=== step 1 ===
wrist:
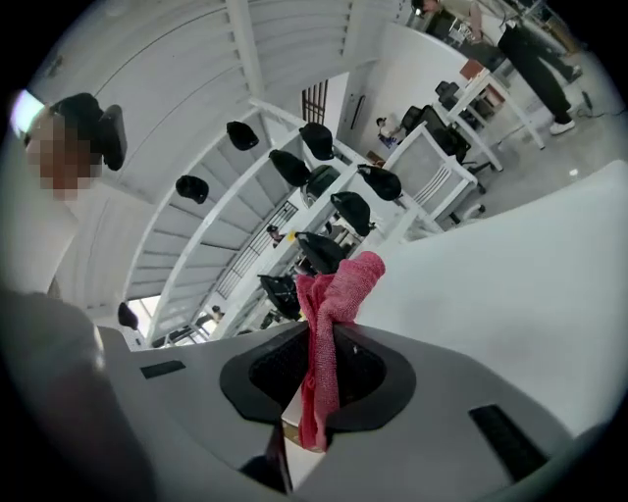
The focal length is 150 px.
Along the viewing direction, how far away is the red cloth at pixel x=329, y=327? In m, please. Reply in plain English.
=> Around 0.094 m.
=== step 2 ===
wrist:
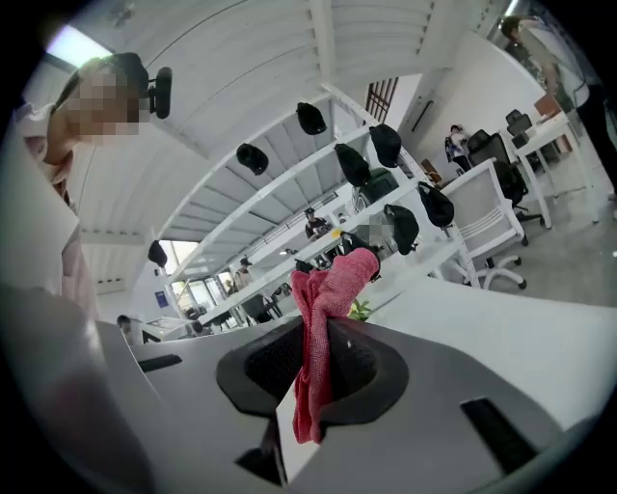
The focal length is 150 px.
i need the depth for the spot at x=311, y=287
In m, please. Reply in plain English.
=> That's 0.103 m.
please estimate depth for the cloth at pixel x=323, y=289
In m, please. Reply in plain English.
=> 0.101 m, roughly.
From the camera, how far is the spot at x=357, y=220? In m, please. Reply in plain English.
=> The spot at x=357, y=220 sits about 0.701 m away.
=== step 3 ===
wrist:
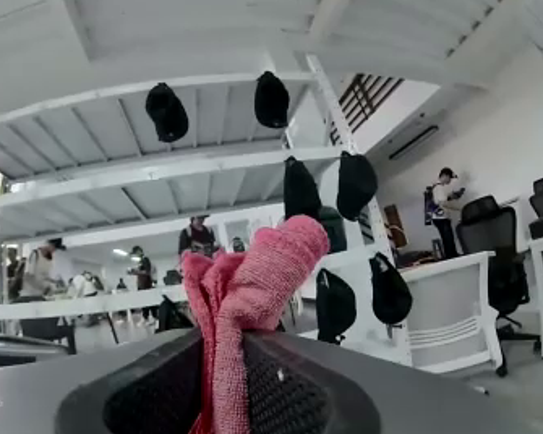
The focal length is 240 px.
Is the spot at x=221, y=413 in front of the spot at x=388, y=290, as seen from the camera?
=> Yep
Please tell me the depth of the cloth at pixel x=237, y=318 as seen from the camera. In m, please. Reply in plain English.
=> Depth: 0.095 m.
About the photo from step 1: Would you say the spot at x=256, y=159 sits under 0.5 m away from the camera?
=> Nope
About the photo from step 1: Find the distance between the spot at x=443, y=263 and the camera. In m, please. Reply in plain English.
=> Maybe 0.248 m.
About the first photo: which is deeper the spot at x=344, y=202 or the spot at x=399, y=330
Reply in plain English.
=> The spot at x=344, y=202 sits farther back.
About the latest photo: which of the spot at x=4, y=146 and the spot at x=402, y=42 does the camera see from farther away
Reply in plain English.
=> I think the spot at x=402, y=42.
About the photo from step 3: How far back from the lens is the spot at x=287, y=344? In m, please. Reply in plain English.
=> I'd say 0.091 m.
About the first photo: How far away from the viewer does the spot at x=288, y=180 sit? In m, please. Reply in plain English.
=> I'd say 0.715 m.
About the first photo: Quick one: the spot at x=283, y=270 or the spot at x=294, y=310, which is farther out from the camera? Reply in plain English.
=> The spot at x=283, y=270, it's more distant.
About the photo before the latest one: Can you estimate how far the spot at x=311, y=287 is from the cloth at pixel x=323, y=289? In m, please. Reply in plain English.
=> Just about 0.009 m.
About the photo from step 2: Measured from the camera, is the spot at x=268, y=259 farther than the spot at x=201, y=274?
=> Yep
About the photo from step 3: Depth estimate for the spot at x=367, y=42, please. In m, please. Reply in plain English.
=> Approximately 2.219 m.
